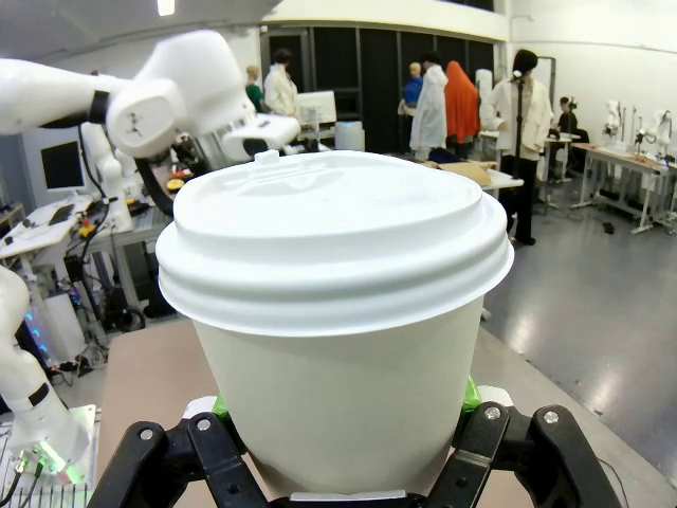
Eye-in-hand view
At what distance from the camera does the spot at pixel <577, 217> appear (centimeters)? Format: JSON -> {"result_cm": 385.6}
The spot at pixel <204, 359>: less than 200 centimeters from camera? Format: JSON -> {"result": true}
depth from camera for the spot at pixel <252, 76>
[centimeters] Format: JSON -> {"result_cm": 438.1}
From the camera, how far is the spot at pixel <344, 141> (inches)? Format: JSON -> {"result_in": 181.2}
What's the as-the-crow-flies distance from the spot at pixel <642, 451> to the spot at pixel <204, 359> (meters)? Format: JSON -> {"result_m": 1.848}
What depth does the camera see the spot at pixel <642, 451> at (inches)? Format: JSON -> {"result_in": 47.0}
